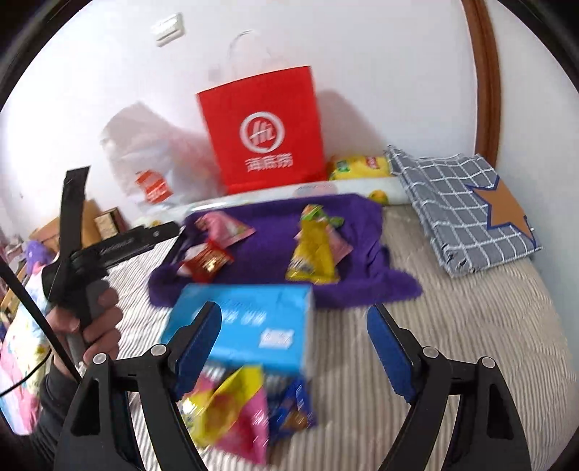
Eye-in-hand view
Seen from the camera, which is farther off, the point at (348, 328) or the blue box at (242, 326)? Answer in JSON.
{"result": "point at (348, 328)"}
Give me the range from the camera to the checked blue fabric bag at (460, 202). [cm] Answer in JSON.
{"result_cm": 32}
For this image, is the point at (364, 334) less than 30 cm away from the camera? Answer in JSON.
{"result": true}
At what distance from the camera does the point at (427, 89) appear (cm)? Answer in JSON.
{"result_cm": 37}
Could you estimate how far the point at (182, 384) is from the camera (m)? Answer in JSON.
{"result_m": 0.06}
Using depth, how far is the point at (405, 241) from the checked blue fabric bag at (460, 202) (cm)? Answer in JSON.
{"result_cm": 14}
